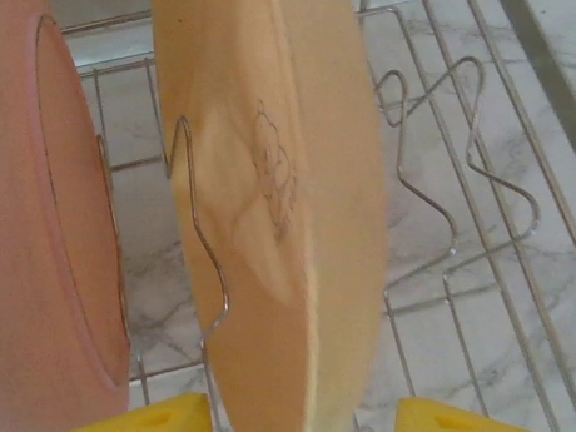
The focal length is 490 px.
the surface at [9, 328] / the surface at [313, 16] distance	7.8 cm
measured depth of the surface at [313, 16]	8.1 cm
the surface at [29, 9] depth estimate	12.8 cm
depth reading for the surface at [9, 328]	9.1 cm
depth reading for the surface at [493, 417]	24.3 cm
the surface at [391, 49] camera range	30.7 cm
spatial distance the surface at [29, 9] to the surface at [5, 18]	1.6 cm
spatial distance the surface at [73, 406] to the surface at [391, 49]	27.0 cm
